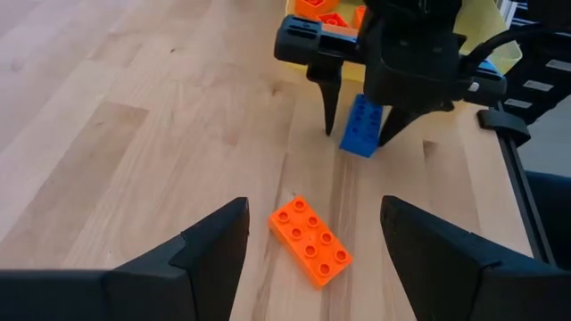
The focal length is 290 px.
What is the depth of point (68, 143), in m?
0.252
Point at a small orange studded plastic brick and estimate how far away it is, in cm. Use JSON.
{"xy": [308, 239], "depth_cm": 21.5}
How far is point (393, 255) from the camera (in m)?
0.095
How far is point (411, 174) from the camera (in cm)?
28.2
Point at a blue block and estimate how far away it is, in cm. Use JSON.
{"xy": [359, 142], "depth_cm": 27.3}
